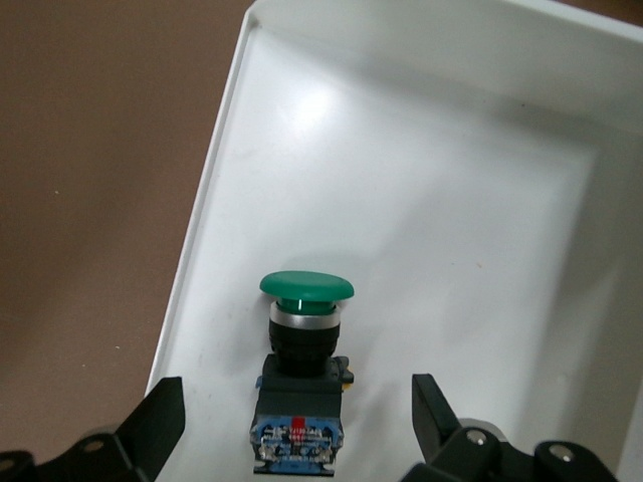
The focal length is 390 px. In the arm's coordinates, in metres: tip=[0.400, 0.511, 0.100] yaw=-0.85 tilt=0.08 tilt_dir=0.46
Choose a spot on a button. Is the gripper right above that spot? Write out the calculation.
Button: pixel (299, 367)
Spot straight below the gripper: (298, 384)
Offset right in the picture ≈ 0.001 m
Offset up in the picture ≈ 0.011 m
Picture right, in the arm's axes = (cos(yaw), sin(yaw)) = (cos(-0.85), sin(-0.85)) = (0.660, -0.751)
Picture up, in the arm's axes = (-sin(yaw), cos(yaw)) = (0.751, 0.660)
Move = offset right × picture right + offset up × picture up = 0.001 × (0.660, -0.751) + 0.011 × (0.751, 0.660) = (0.009, 0.007) m
Goal = tip + move = (0.400, 0.511) + (0.009, 0.007) = (0.409, 0.518) m
Distance to move = √(0.009² + 0.007²) = 0.011 m
Lined up (within 0.02 m)? 0.011 < 0.02, so yes
